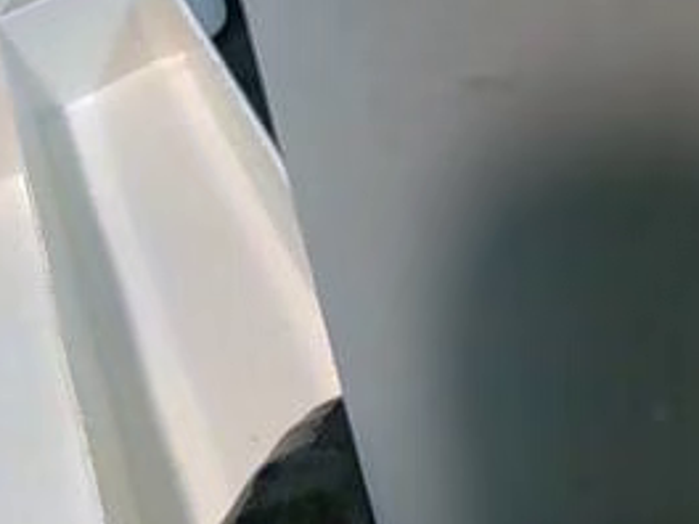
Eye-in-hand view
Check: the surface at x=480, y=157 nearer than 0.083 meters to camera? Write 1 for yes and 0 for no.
1
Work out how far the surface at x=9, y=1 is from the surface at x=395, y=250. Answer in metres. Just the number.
0.408
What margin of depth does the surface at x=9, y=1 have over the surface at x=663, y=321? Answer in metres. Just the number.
0.379
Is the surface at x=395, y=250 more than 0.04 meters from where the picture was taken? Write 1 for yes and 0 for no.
1
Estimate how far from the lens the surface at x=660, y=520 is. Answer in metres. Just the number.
0.054
